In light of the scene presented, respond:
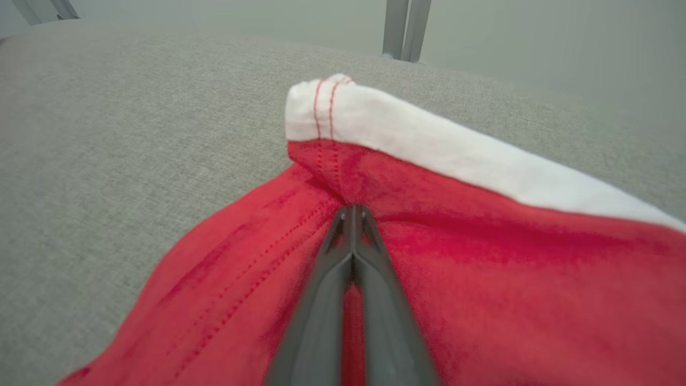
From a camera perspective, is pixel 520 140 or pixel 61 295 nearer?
pixel 61 295

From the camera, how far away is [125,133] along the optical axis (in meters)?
0.154

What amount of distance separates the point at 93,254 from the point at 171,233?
32 mm

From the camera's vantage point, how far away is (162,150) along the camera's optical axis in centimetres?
14.3

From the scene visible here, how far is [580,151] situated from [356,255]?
6.21 inches

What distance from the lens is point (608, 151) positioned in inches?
5.93

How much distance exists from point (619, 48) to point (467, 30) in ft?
0.736

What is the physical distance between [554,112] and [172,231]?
0.793 feet

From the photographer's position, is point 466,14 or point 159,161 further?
point 466,14

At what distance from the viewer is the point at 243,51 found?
0.231 m

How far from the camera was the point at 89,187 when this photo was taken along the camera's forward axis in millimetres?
127

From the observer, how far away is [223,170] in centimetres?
13.3

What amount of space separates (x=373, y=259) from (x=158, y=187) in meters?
0.113

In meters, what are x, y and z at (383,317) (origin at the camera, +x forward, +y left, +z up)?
(0.061, -0.010, -0.029)

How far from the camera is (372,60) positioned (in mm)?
225

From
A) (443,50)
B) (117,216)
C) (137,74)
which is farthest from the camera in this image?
(443,50)

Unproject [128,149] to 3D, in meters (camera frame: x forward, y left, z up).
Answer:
(0.144, 0.119, 0.024)

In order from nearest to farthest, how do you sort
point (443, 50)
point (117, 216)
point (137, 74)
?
point (117, 216) < point (137, 74) < point (443, 50)

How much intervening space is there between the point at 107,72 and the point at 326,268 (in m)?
0.260

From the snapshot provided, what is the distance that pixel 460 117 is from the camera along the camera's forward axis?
0.167 metres

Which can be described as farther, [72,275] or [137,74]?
[137,74]

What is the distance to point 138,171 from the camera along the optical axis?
13.4 cm

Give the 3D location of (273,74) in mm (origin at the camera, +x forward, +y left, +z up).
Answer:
(198, 52, 89)
